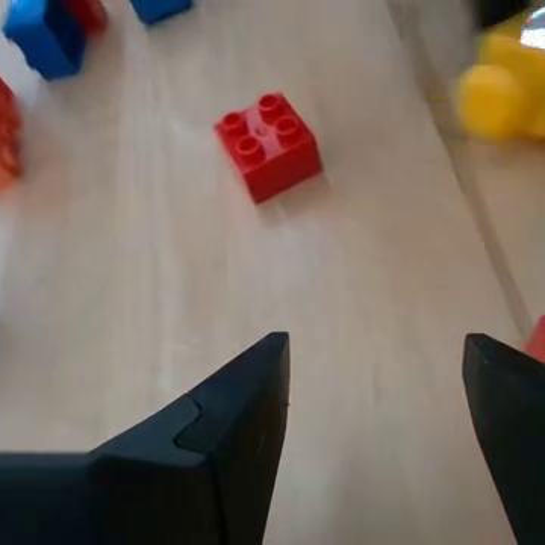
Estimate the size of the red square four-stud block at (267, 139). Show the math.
Physical size ~ 3.6 cm
Edges: (250, 106), (293, 187)
Apparent size = sqrt((293 - 250)**2 + (187 - 106)**2) = 92 px
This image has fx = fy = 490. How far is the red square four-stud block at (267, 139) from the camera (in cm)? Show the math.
Distance = focal length * physical size / apparent size = 490 * 3.6 / 92 = 19.2 cm
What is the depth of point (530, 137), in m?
0.193
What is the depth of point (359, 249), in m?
0.181
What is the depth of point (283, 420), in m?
0.100
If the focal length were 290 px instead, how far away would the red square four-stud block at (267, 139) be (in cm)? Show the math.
Distance = focal length * physical size / apparent size = 290 * 3.6 / 92 = 11.3 cm
